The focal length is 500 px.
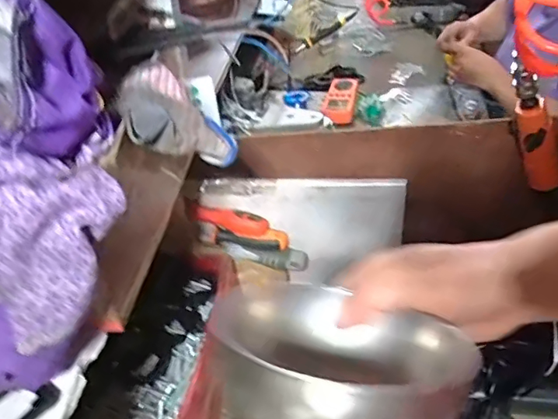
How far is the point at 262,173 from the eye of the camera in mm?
635

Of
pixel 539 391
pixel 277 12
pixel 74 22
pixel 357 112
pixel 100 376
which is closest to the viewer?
pixel 74 22

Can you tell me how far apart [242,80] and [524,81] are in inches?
17.35

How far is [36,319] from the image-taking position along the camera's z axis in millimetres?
298

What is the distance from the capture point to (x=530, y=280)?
254 millimetres

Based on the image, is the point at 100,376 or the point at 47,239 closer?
the point at 47,239

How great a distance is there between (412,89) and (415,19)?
31.3 centimetres

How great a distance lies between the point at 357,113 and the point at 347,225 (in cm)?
49.7

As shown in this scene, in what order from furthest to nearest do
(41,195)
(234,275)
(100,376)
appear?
(234,275), (100,376), (41,195)

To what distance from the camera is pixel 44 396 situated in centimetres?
34.9

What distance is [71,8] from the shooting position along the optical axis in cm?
45.5

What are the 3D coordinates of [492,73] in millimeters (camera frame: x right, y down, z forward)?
(451, -287, 1019)

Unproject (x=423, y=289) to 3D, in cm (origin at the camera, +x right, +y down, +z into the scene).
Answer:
(7.5, 4.1, 25.2)

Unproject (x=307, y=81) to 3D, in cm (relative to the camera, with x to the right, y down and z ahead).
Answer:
(7.4, -31.2, 122.0)

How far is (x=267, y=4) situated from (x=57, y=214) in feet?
2.581

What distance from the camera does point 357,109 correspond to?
3.574 feet

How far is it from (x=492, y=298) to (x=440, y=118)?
863mm

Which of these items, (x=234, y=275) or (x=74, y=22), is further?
(x=234, y=275)

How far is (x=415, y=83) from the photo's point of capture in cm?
118.9

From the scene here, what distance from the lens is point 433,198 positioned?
2.014ft

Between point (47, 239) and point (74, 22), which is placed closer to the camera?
point (47, 239)

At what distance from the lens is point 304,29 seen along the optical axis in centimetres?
149.0

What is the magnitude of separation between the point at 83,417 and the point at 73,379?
0.271 metres
